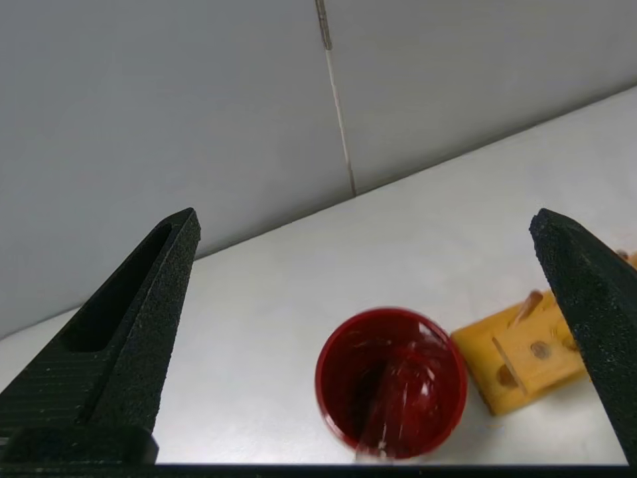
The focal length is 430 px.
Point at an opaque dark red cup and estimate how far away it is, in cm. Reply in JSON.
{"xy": [392, 382], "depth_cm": 30.6}
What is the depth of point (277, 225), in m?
0.418
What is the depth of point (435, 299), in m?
0.347
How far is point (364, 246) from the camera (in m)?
0.382
